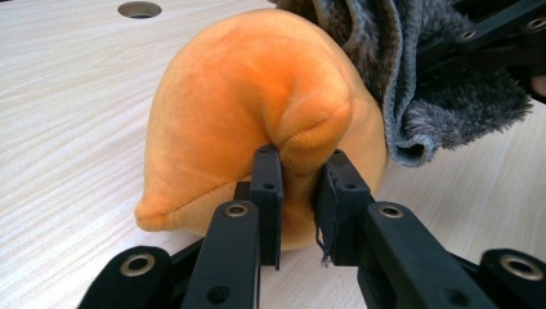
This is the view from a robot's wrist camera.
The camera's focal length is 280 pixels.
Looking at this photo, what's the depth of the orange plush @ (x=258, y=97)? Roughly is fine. roughly 9 cm
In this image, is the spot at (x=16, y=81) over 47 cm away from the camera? nope
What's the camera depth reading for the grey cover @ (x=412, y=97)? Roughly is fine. roughly 13 cm
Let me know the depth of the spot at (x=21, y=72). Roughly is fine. roughly 24 cm
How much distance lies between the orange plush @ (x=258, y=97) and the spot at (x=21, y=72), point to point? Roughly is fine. roughly 26 cm
